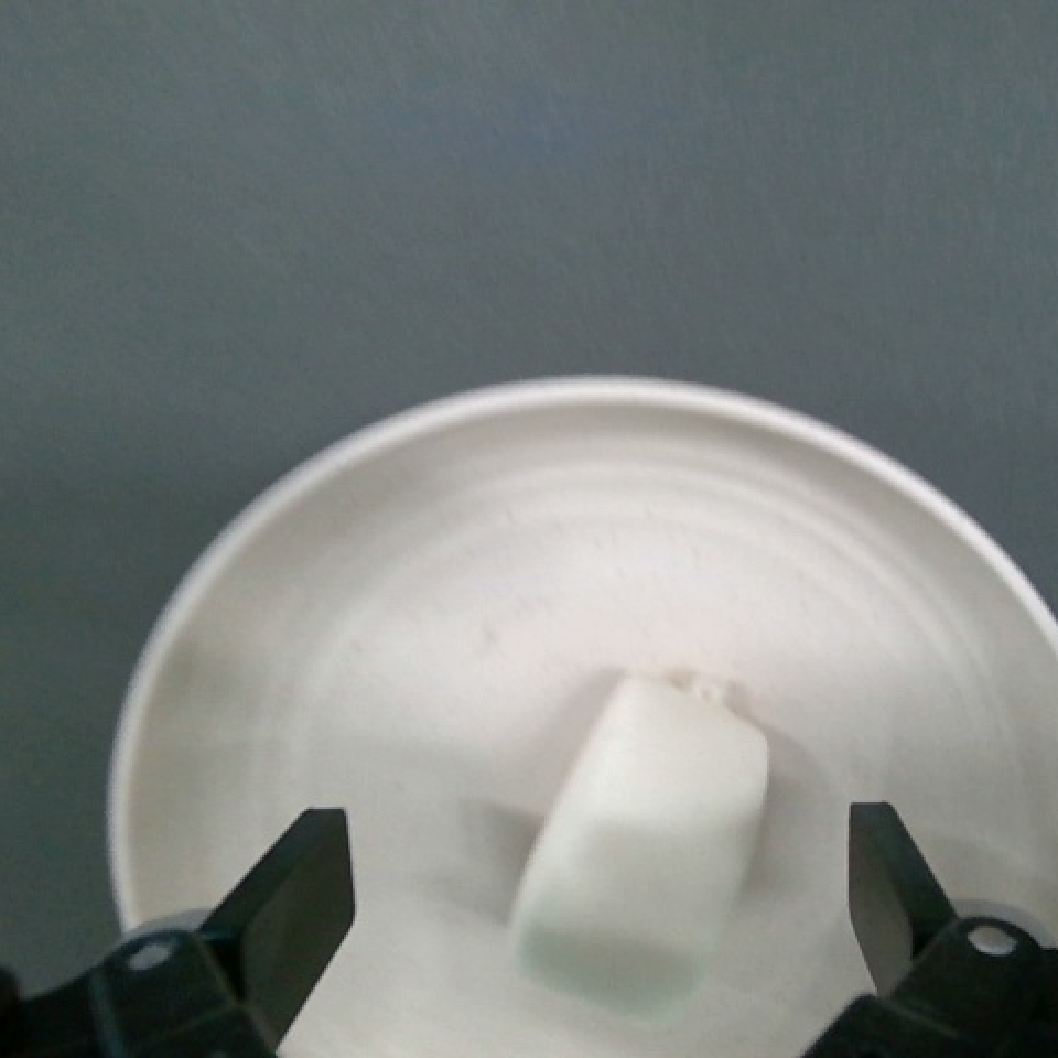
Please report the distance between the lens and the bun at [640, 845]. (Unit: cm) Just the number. 16.3
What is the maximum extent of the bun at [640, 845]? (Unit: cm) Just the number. 6.4
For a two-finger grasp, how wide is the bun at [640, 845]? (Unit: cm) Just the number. 4.2
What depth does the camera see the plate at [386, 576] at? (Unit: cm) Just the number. 18.2
